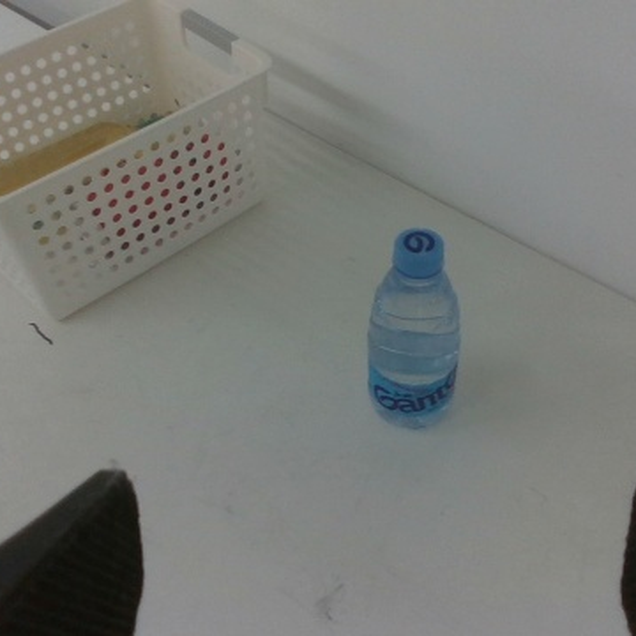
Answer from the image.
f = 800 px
the bottle at [414, 320] side-to-side offset from the jaws (inches): right 1.6
forward distance from the gripper tips along the gripper's axis to the bottle at [414, 320] (inches): 14.8
